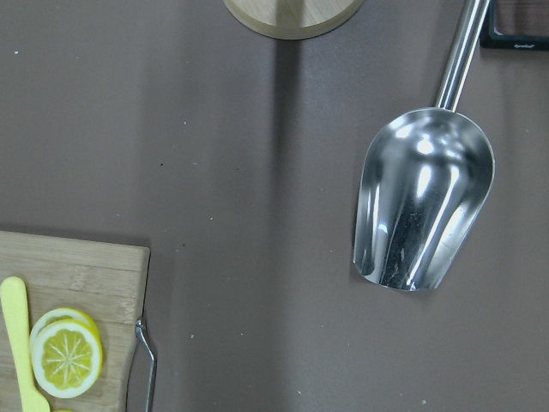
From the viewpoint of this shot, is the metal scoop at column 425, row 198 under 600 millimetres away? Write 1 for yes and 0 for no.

1

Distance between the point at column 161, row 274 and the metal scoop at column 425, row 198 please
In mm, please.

about 234 millimetres

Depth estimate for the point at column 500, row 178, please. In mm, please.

about 342 millimetres

